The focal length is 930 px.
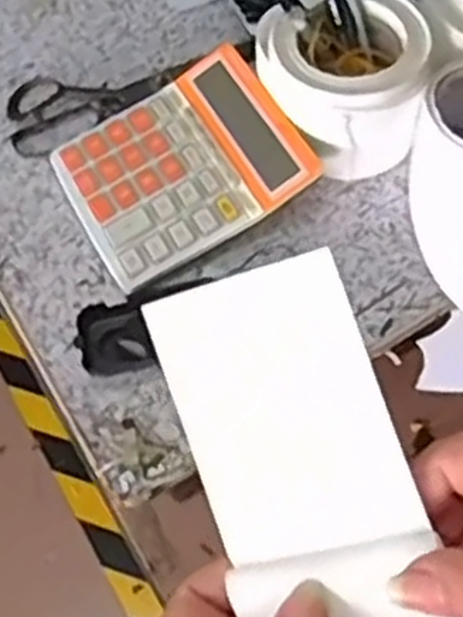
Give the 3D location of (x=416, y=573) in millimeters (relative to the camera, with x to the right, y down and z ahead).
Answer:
(60, 86, 325)

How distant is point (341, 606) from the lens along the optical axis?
1.157 ft

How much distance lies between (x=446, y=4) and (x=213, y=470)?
18.31 inches

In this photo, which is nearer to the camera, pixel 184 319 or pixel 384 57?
pixel 184 319

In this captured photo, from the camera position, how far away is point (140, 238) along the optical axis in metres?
0.690

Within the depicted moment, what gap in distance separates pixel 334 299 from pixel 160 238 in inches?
14.59

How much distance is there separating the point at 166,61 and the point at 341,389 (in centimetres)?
51.8

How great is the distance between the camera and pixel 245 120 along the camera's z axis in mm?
708

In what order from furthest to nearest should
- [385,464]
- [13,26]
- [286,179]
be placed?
[13,26] → [286,179] → [385,464]

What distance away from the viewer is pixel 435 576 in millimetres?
322

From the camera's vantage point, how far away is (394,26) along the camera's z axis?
695 millimetres

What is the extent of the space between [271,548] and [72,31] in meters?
0.574

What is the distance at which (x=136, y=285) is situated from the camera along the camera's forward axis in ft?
2.225

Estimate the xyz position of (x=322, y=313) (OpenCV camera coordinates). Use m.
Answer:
(0.032, 0.001, 0.334)

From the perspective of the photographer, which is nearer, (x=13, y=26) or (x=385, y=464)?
(x=385, y=464)

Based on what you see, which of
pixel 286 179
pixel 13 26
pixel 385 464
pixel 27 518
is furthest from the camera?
pixel 27 518

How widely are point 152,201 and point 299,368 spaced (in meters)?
0.382

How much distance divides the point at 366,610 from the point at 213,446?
0.253ft

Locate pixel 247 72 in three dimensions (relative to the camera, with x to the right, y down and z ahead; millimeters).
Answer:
(13, -186, 720)

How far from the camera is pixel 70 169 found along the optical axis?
2.372 feet

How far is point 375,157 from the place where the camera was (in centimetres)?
72.1

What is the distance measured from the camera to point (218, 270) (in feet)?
2.313

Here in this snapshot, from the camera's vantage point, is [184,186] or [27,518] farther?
[27,518]
